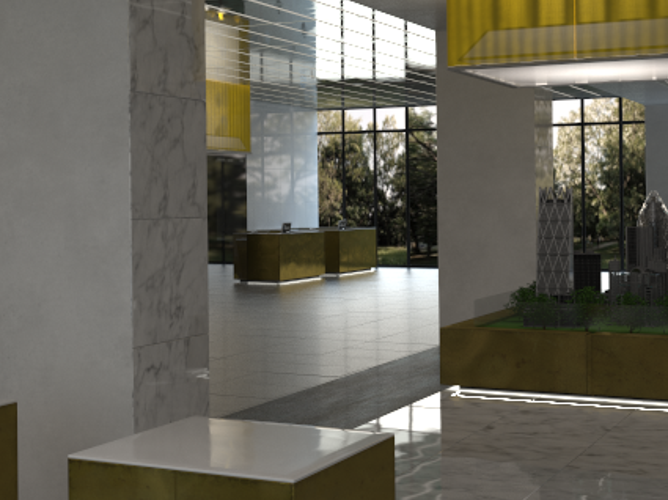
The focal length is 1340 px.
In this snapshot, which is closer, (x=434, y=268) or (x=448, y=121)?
(x=448, y=121)

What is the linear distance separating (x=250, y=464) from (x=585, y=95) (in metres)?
41.4

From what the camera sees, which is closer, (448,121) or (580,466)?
(580,466)

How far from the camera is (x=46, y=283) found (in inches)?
419

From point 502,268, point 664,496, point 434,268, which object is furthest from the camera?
point 434,268

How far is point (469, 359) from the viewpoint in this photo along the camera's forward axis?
18.0m

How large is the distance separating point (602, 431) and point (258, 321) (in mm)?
13437

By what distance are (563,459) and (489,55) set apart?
578 centimetres

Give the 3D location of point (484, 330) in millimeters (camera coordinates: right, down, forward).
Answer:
(1827, 1016, 17909)

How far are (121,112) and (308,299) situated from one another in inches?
951

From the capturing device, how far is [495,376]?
704 inches

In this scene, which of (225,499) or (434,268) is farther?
(434,268)

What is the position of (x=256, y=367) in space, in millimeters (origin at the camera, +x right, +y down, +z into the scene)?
(-1190, 1755, 20421)

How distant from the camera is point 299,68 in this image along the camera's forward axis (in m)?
35.1

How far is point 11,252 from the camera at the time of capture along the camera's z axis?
10740mm

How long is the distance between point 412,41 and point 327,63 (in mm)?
4614

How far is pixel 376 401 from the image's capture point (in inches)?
676

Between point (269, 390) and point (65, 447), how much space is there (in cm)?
740

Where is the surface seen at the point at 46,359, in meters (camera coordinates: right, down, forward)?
(-2.31, 0.89, 10.66)

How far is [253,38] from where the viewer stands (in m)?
28.3

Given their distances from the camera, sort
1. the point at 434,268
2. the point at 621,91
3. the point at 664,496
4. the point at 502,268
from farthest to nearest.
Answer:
the point at 434,268 > the point at 621,91 > the point at 502,268 > the point at 664,496

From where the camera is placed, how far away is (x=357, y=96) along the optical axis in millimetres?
45337

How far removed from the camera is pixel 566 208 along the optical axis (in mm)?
19885
